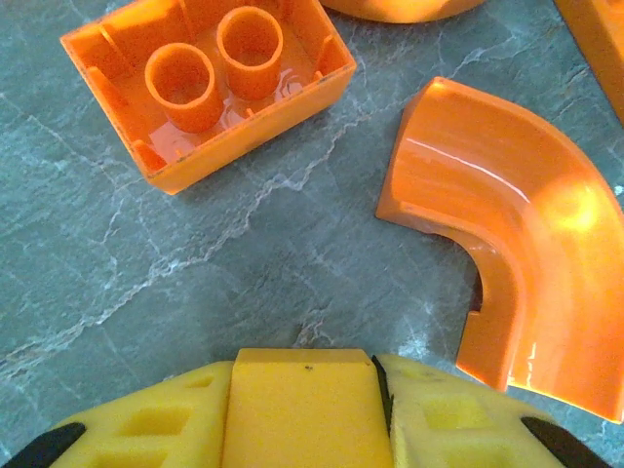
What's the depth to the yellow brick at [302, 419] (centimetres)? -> Somewhere near 7.5 cm.
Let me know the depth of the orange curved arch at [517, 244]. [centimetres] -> Somewhere near 9.3 cm.
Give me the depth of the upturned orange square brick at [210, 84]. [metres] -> Somewhere near 0.075 m.
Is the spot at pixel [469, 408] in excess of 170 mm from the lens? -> No
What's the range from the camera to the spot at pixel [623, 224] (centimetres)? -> It's about 8.8 cm away.
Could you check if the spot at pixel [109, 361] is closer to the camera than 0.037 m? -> No
